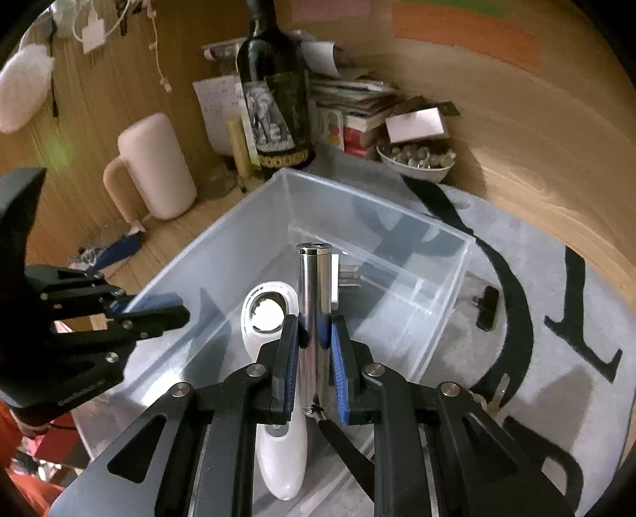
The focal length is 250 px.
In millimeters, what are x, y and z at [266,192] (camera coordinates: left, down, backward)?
(38, -59, -193)

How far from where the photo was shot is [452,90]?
0.230 m

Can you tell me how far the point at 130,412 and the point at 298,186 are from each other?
254 millimetres

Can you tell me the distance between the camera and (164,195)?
0.955ft

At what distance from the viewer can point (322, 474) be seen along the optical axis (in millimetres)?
118

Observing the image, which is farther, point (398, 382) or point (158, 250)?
point (158, 250)

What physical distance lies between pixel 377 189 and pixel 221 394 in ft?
0.925

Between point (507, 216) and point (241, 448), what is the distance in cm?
35.3

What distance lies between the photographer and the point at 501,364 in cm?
14.6

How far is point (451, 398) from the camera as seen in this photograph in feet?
0.201

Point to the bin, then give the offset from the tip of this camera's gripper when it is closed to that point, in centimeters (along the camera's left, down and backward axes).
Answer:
(358, 198), offset (-3.2, -8.4, -4.2)

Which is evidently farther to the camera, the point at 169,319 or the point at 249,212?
the point at 249,212

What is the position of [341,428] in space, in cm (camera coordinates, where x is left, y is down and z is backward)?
(-1.9, 11.0, -13.9)

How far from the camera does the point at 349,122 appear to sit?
0.265m

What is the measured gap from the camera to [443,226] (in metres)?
0.142

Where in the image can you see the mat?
[536, 358]

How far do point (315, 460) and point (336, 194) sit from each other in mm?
192

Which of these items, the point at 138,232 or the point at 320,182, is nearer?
the point at 320,182

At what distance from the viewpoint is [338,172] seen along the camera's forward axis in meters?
0.305

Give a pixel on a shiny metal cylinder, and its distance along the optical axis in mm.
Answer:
(313, 286), 108 mm
